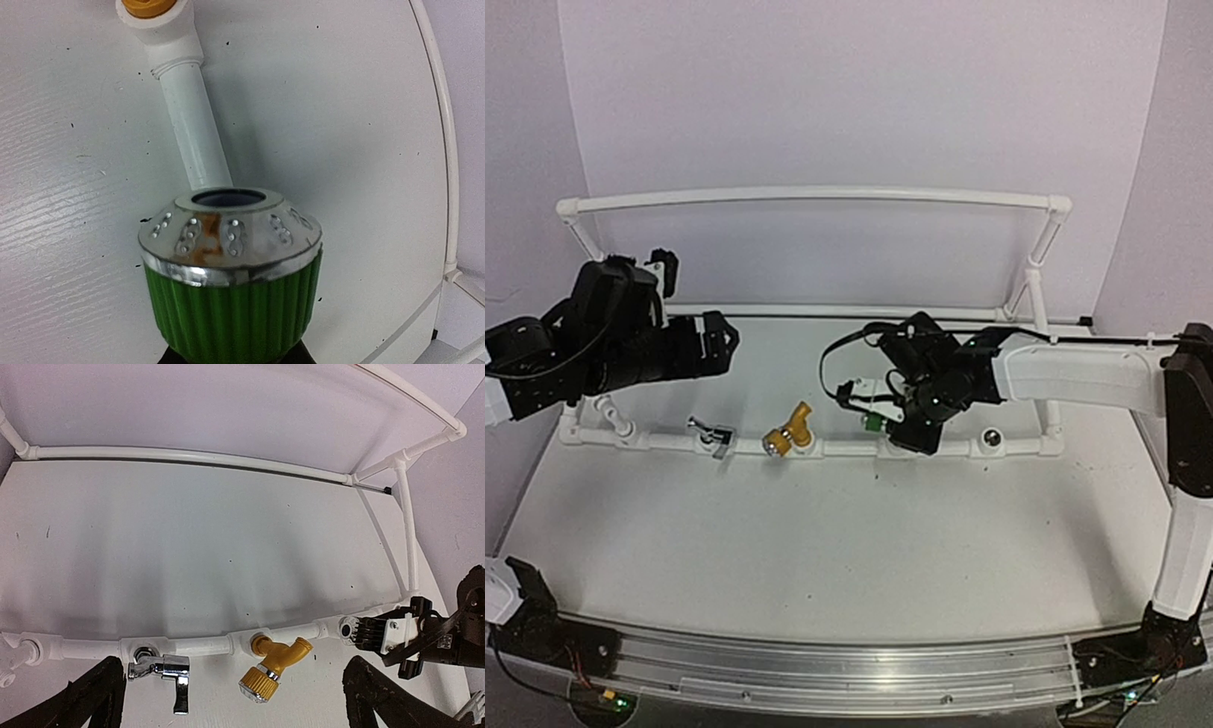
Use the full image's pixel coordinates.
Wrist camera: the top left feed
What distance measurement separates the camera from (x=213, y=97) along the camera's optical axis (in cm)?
17.5

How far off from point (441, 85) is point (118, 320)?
50.8 centimetres

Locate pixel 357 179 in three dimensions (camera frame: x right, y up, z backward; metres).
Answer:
(0.117, 0.003, -0.237)

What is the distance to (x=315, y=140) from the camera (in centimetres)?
21.2

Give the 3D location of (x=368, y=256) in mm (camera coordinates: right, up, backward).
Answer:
(146, -81, -256)

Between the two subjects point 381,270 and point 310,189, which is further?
point 381,270

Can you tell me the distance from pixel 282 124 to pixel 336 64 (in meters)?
0.091

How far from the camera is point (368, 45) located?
236 millimetres

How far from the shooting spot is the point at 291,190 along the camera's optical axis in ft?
0.677

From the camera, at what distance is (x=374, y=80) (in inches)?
9.49

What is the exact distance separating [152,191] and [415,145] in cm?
31.4

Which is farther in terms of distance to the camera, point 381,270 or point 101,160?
point 381,270

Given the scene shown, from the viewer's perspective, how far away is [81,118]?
14.1 centimetres

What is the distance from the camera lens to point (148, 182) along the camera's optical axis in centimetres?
16.2

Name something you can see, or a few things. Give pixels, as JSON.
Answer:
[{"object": "green tap", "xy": [231, 303]}]

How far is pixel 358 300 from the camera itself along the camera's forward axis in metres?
0.258

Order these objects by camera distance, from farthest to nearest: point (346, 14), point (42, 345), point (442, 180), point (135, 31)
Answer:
point (442, 180) > point (346, 14) > point (42, 345) > point (135, 31)

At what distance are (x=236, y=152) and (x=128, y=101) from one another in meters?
0.082
